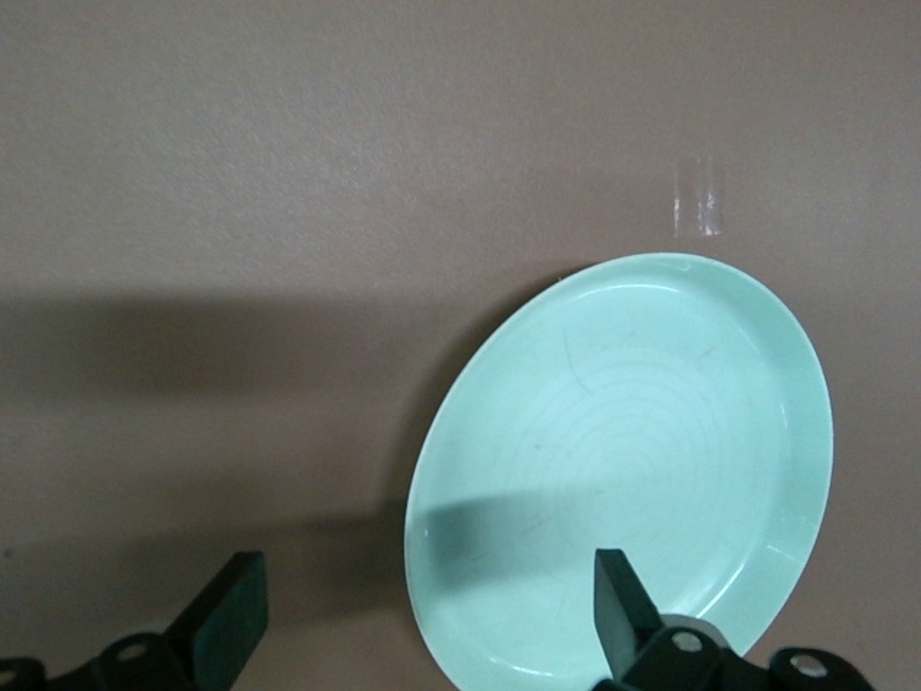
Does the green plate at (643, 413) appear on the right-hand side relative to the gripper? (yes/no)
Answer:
yes
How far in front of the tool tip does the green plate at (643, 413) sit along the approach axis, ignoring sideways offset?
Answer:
about 56 millimeters
